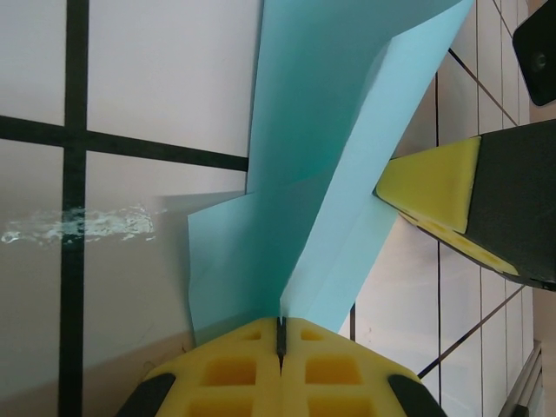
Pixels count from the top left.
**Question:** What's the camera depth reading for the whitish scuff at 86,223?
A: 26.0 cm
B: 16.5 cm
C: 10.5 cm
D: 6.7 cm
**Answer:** D: 6.7 cm

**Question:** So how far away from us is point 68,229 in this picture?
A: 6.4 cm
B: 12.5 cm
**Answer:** A: 6.4 cm

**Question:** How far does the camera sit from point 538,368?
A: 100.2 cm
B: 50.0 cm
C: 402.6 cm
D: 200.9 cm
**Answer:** B: 50.0 cm

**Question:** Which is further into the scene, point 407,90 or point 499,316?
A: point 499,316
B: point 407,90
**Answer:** A: point 499,316

